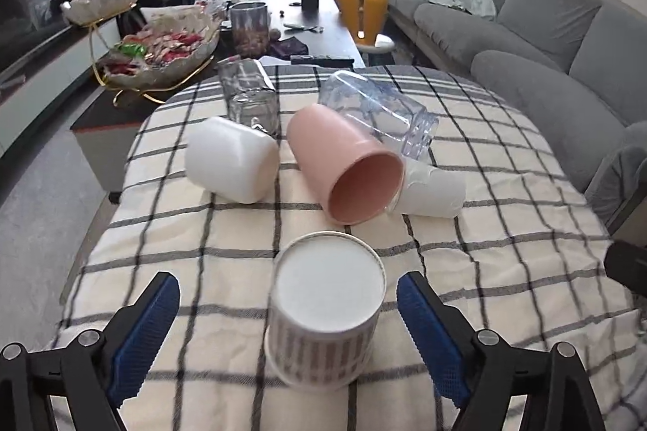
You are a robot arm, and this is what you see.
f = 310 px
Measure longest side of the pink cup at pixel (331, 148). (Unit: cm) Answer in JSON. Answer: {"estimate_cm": 11.3}
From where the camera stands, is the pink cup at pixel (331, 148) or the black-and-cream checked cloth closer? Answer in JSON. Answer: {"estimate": "black-and-cream checked cloth"}
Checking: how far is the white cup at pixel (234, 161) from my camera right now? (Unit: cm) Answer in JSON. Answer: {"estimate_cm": 24.1}
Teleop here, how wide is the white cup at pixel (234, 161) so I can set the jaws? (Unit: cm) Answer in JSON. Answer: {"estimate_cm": 8.0}
